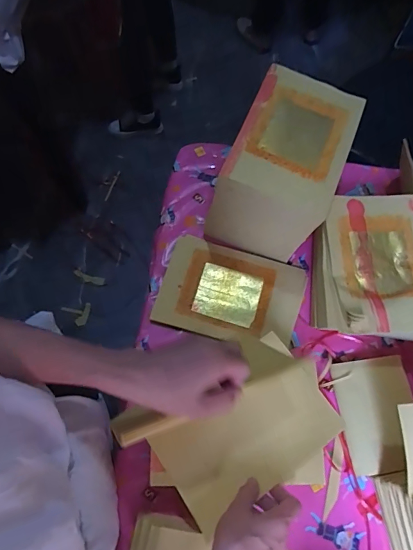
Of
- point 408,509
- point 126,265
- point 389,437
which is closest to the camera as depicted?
point 408,509

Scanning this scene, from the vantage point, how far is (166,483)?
500 millimetres

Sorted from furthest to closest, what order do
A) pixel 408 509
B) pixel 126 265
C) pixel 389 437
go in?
pixel 126 265, pixel 389 437, pixel 408 509

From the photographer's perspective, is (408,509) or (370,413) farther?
(370,413)

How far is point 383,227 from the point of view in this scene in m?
0.62

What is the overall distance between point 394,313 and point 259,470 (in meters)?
0.29

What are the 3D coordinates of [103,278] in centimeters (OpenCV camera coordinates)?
(-38.5, 1.3, 145.5)

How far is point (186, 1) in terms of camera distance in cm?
154.9

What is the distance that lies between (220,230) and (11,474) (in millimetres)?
483

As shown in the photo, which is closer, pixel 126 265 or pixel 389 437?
pixel 389 437

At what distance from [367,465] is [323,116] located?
516mm

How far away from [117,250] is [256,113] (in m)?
1.02

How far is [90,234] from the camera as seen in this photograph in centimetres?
152.8

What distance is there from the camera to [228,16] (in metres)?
1.67

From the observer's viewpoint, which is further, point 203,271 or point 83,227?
point 83,227

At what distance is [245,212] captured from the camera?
23.42 inches

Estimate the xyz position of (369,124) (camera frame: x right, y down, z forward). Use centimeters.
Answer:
(55.3, -51.2, 132.5)

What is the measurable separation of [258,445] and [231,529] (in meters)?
0.12

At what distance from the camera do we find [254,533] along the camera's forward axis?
40.6 cm

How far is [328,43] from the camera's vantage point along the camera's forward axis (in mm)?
1769

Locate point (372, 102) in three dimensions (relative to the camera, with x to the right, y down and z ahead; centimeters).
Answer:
(56.0, -58.0, 131.0)

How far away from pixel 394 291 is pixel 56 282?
1.23 metres

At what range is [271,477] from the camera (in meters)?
0.50
